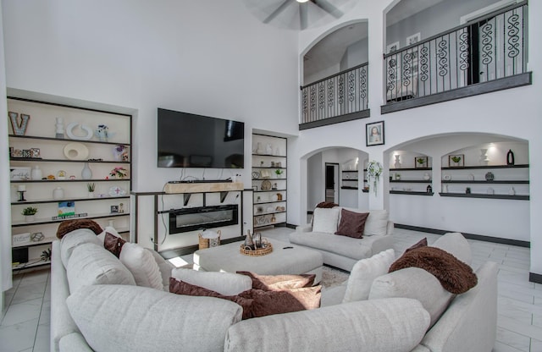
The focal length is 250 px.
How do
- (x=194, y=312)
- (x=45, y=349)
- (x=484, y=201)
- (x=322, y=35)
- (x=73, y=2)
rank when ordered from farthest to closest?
(x=322, y=35)
(x=484, y=201)
(x=73, y=2)
(x=45, y=349)
(x=194, y=312)

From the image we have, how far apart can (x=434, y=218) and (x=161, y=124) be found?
6.34m

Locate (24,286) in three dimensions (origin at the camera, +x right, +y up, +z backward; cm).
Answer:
(-316, -142, -318)

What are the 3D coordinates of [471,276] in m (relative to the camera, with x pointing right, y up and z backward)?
(1.10, -0.55, -1.35)

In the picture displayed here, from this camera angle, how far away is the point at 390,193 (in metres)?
6.79

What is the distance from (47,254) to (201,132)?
2994mm

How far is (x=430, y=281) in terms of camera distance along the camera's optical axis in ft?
4.14

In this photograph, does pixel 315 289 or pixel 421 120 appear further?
pixel 421 120

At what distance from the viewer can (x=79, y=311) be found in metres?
0.98

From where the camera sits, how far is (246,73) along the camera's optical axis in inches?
218

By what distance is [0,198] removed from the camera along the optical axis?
2.69 meters

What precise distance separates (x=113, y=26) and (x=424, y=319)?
5139 mm

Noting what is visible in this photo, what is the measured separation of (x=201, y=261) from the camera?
2945mm

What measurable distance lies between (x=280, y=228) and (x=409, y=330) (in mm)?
5814

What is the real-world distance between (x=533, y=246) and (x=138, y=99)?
20.0 ft

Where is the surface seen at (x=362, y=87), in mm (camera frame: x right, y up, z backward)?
(2084, 2026, -5652)

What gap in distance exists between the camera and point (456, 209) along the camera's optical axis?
5590 millimetres

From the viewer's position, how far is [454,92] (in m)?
3.98

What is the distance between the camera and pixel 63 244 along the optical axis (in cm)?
204

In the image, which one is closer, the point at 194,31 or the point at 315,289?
the point at 315,289

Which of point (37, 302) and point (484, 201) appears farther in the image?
point (484, 201)

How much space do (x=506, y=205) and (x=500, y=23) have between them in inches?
152

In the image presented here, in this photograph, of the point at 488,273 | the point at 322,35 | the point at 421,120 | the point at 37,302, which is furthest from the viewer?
the point at 322,35
